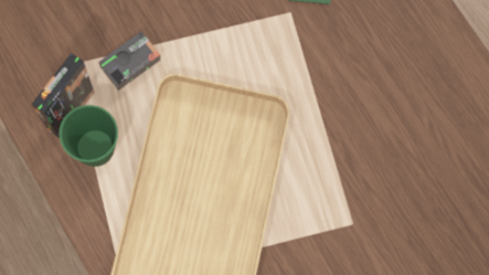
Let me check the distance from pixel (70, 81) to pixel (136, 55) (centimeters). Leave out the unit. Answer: 15.6
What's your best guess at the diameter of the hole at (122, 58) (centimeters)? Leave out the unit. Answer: 2.4
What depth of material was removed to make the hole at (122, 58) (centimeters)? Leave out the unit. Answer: 0.7
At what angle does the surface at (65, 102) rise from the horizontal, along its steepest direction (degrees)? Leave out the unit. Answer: 90
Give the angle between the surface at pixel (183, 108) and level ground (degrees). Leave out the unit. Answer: 0
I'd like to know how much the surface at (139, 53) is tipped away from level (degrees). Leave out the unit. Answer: 0
